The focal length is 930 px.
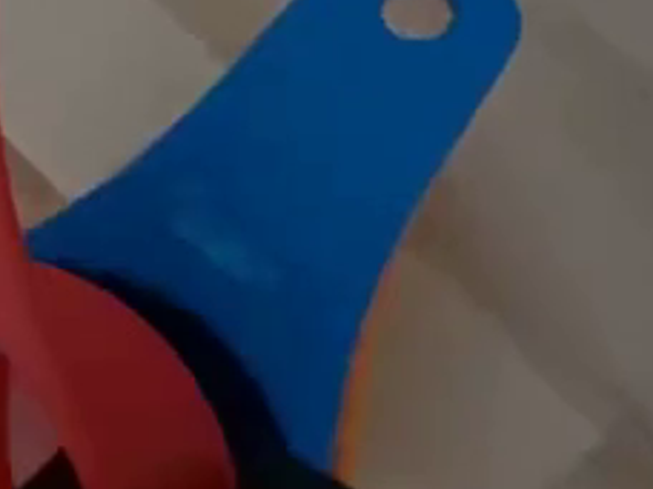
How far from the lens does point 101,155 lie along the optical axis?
0.624 ft

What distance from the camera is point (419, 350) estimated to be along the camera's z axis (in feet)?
0.598

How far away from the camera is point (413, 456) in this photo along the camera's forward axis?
0.591 feet

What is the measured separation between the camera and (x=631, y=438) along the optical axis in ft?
0.586

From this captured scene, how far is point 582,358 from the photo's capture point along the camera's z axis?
0.592 ft

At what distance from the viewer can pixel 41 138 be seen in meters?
0.192

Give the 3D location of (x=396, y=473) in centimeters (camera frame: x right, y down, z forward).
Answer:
(1.3, 4.3, 18.0)

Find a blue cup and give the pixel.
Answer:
(290, 178)

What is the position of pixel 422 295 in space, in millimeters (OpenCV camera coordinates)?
(17, 10, 183)

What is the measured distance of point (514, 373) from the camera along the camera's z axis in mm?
181

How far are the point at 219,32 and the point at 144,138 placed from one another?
0.085ft

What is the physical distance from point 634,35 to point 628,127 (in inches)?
0.65

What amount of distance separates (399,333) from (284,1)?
69 millimetres

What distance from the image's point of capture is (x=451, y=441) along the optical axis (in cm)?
18.0

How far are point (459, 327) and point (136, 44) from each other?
0.086 meters
